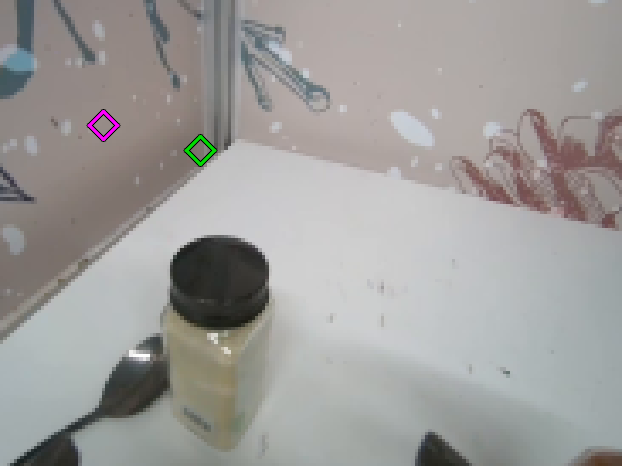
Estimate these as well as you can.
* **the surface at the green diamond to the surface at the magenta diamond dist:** 211 millimeters
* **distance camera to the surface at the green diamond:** 535 millimeters
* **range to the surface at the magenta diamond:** 328 millimeters
